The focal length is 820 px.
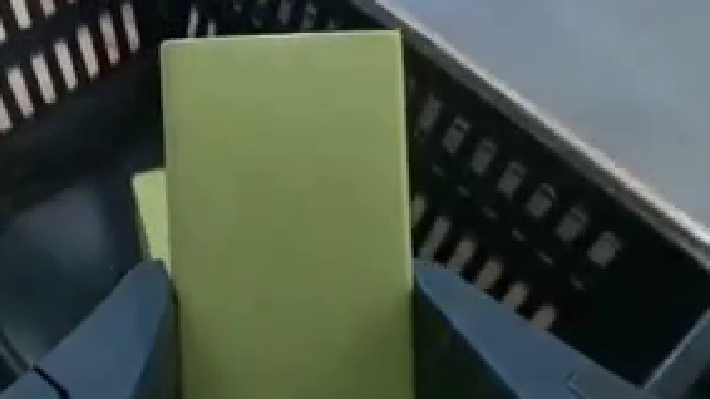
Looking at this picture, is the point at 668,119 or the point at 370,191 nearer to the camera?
the point at 370,191

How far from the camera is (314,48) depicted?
0.10m

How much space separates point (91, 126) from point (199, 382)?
0.13 m

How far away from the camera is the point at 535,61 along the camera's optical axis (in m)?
1.50

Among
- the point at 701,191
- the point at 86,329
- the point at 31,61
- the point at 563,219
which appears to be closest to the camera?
the point at 86,329

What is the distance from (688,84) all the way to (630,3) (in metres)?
0.20

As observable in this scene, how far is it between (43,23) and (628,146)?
53.19 inches

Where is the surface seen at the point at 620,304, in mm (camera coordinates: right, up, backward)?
(48, -19, -164)

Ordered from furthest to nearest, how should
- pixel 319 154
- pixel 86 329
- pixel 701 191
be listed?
pixel 701 191 → pixel 319 154 → pixel 86 329

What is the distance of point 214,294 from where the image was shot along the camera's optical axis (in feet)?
0.33

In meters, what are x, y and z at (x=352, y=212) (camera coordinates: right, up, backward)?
(-0.001, -0.001, -0.103)

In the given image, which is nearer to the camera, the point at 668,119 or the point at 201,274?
the point at 201,274

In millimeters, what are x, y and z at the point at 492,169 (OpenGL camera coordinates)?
(26, 6, -170)

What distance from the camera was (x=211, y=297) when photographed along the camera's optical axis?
10.0 centimetres

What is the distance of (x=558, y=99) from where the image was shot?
4.808ft

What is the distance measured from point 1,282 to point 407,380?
0.12 m

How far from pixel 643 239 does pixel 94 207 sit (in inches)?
4.83

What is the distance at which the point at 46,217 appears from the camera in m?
0.19

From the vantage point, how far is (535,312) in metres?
0.18

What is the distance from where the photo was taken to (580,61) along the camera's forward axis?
1520 mm

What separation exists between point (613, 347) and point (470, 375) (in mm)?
95

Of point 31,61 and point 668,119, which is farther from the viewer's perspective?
point 668,119

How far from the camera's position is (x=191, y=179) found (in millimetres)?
100
